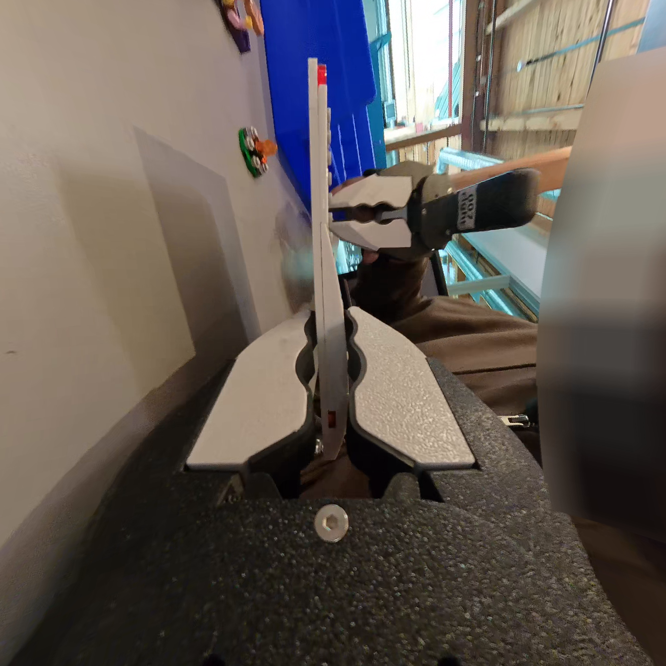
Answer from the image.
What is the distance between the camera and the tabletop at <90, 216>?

I'd estimate 3.3 inches.

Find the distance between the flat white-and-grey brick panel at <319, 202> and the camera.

It's about 4.4 inches away.

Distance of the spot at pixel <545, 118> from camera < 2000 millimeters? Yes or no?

no

